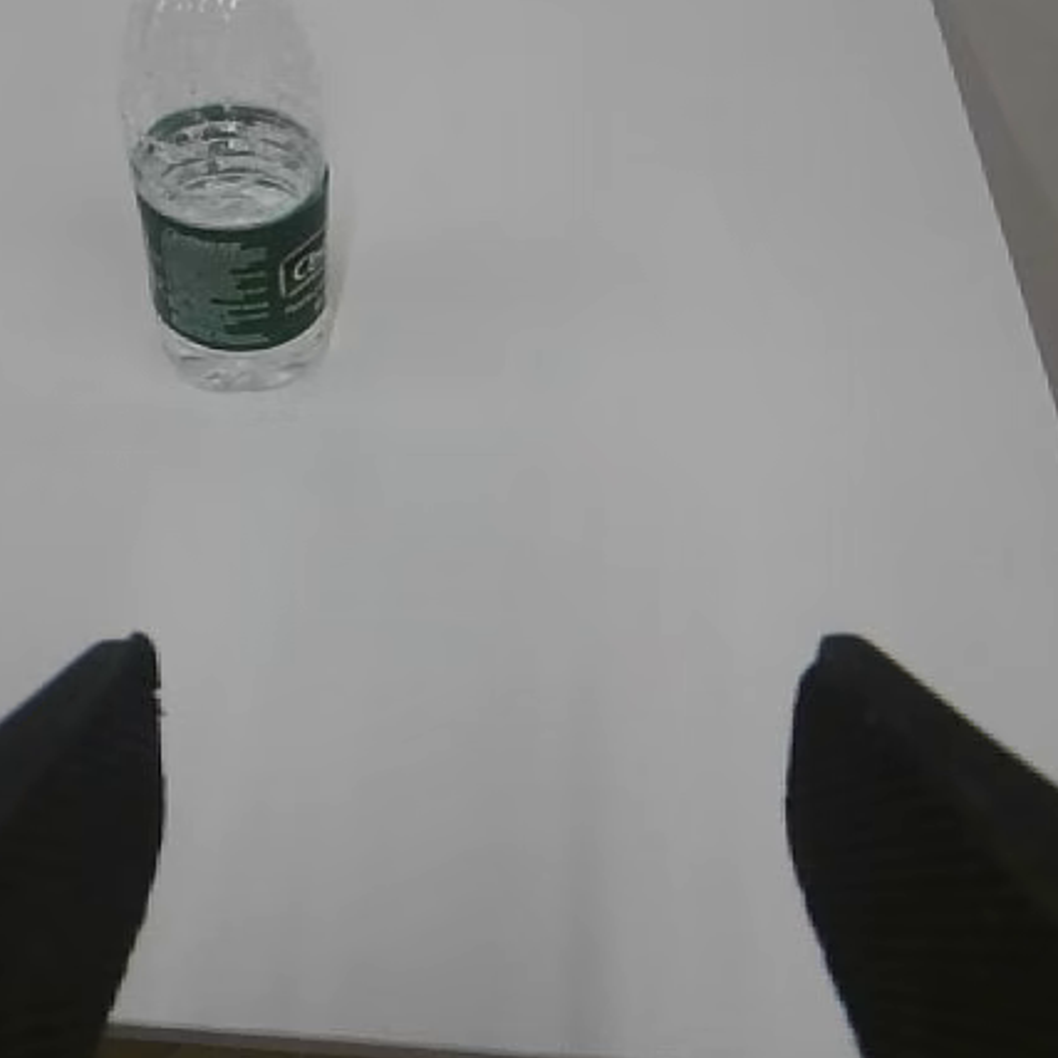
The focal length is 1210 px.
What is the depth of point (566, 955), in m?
0.318
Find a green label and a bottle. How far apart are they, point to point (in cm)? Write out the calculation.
Green label: pixel (234, 288), depth ≈ 37.7 cm
Bottle: pixel (221, 110), depth ≈ 34.1 cm
Difference across the image ≈ 4.6 cm
Depth difference = 37.7 - 34.1 = 3.6 cm
Straight-line distance = sqrt(difference across the image^2 + depth difference^2) = sqrt(4.6^2 + 3.6^2) = 5.8 cm
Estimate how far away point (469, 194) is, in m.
0.496
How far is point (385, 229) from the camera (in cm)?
47.9
